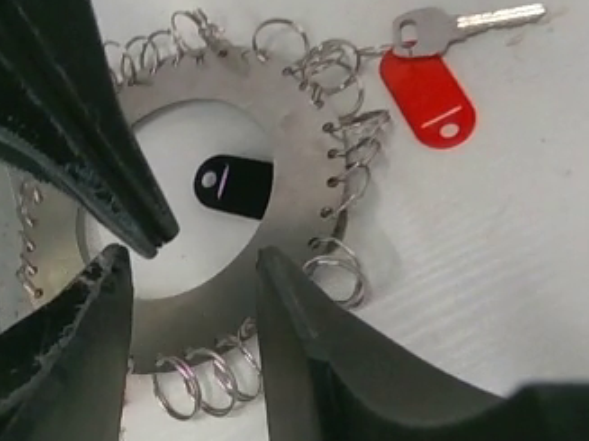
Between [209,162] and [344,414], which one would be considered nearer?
[344,414]

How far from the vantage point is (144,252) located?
0.171 m

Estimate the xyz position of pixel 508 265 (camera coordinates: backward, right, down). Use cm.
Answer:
(-22.5, 6.5, 1.3)

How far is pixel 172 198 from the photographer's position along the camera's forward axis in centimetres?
27.6

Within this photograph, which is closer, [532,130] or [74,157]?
[74,157]

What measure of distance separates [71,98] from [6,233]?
190mm

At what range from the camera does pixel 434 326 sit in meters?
0.225

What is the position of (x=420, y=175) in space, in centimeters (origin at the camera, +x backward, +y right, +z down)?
(-24.6, 4.2, -1.6)

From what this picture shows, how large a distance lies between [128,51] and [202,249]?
0.114 metres

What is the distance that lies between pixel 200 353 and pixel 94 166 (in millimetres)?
112

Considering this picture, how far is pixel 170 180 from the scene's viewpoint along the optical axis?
280 millimetres

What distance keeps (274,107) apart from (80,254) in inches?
3.89

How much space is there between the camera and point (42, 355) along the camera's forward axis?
85 millimetres

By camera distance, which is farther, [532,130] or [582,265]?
[532,130]

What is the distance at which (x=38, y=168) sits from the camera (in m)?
0.142

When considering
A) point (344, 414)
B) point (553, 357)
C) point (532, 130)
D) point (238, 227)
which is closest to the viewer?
point (344, 414)

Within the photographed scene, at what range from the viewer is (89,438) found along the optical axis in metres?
0.089

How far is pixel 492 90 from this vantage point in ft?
0.821

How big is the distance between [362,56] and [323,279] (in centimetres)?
9.0

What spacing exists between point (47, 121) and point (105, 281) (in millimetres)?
38

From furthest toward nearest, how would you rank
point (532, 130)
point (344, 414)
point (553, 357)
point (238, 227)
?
1. point (238, 227)
2. point (532, 130)
3. point (553, 357)
4. point (344, 414)

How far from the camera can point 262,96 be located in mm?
280

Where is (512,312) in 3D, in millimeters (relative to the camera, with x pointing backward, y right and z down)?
(-220, 64, 27)
